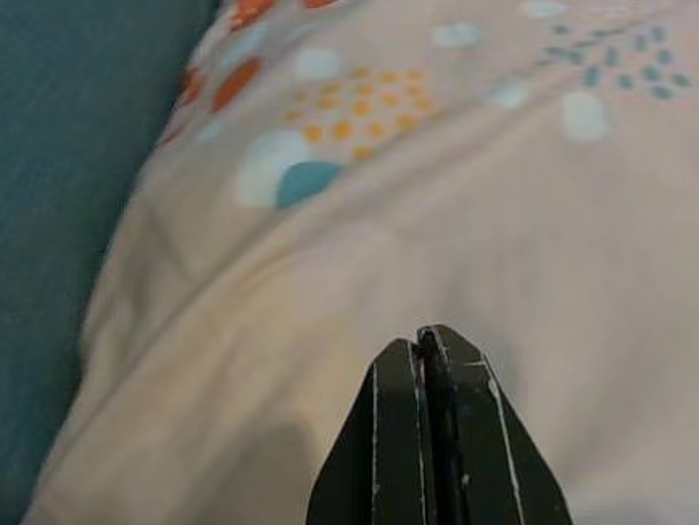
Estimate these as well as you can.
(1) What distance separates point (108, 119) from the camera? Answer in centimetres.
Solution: 25.4 cm
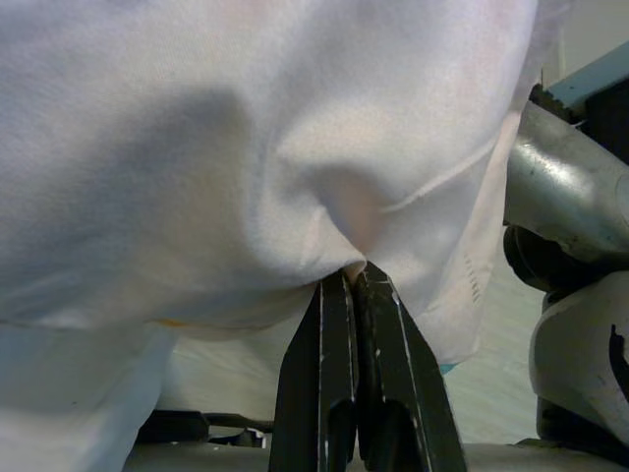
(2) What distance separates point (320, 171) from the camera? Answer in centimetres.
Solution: 7.3 cm
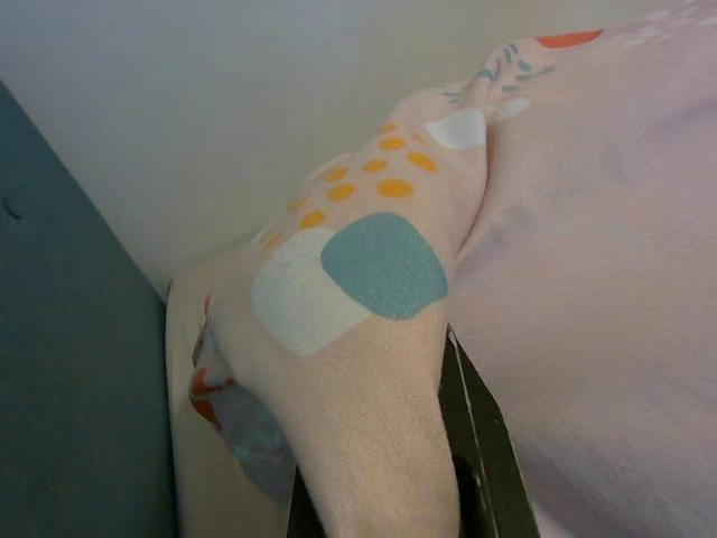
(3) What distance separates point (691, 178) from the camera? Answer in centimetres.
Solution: 11.8 cm
